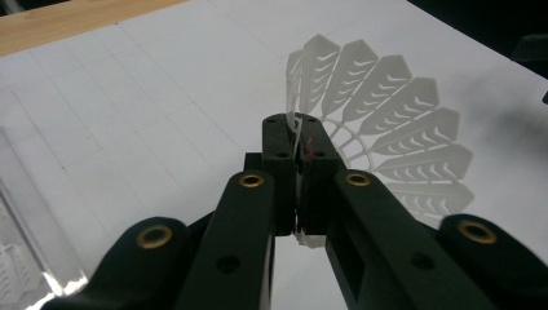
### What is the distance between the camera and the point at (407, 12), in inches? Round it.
17 inches

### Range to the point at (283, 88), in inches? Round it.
12 inches

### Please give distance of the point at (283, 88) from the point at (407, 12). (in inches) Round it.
11 inches

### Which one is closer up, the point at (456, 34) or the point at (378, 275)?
the point at (378, 275)

